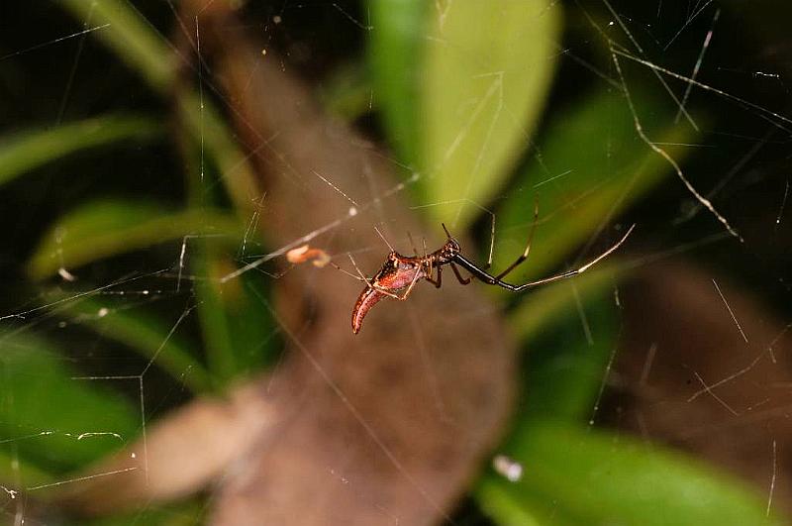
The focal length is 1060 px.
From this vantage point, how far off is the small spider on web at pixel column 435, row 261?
6.0 centimetres

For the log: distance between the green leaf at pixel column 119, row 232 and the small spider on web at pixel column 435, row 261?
1.9 centimetres

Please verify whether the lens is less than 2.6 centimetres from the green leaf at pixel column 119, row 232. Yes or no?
No

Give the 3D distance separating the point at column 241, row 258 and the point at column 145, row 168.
1.0 centimetres

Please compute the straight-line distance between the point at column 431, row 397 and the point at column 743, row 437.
2.2 centimetres

